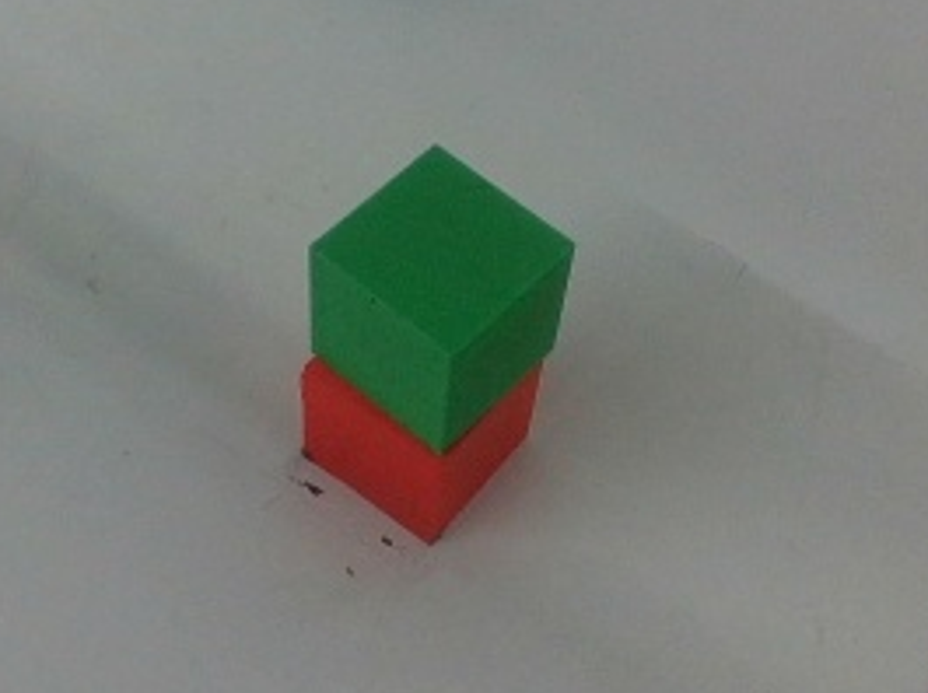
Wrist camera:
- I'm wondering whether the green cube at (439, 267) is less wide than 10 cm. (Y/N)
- Y
